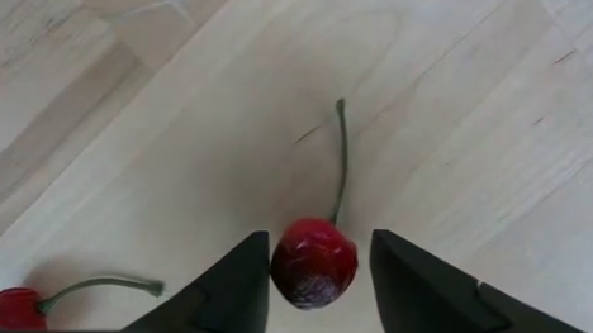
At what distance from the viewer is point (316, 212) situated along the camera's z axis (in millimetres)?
102

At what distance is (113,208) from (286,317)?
0.053 metres

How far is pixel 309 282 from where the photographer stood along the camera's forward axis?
0.092 m

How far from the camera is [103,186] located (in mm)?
96

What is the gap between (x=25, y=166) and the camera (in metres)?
0.094

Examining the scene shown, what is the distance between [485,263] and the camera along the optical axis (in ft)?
0.355

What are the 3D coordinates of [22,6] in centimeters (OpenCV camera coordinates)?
(-6.1, -3.6, 8.8)

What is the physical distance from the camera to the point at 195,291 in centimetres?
6.9

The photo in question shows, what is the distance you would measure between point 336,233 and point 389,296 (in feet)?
0.060

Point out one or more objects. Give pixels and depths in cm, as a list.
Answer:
- red cherry [313,261]: 9.2 cm

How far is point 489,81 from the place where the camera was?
0.100 m

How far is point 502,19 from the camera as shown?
9.8 centimetres

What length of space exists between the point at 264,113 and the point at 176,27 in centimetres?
2.8

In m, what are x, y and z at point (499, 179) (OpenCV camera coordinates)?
(0.050, 0.003, 0.105)

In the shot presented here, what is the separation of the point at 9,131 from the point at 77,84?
20 millimetres
